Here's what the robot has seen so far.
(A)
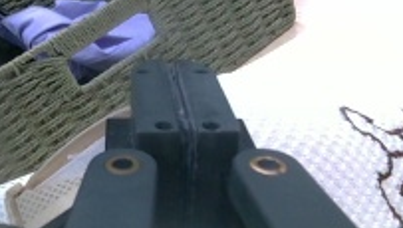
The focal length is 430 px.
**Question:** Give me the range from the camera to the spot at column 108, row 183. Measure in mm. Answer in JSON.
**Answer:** {"value_mm": 66}

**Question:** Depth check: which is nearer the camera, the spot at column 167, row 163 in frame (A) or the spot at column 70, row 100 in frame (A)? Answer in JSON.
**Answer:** {"value": "spot at column 167, row 163 in frame (A)"}

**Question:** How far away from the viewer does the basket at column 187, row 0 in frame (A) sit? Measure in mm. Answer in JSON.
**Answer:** {"value_mm": 357}

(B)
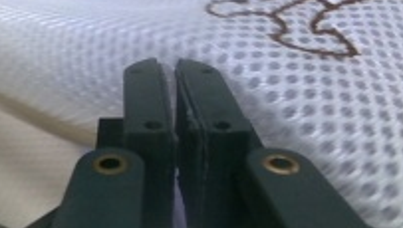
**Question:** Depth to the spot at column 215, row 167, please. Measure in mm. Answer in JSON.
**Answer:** {"value_mm": 79}

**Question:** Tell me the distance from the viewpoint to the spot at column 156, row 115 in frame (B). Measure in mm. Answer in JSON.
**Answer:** {"value_mm": 82}

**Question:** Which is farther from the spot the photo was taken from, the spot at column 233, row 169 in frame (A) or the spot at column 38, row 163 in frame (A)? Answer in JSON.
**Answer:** {"value": "spot at column 38, row 163 in frame (A)"}

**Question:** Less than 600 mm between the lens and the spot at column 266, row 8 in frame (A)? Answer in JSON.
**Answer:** {"value": true}

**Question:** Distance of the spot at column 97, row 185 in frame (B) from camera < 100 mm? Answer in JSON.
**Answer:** {"value": true}

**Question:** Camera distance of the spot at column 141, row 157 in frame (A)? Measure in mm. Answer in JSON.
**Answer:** {"value_mm": 74}

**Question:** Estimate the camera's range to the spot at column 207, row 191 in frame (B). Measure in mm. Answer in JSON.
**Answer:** {"value_mm": 79}

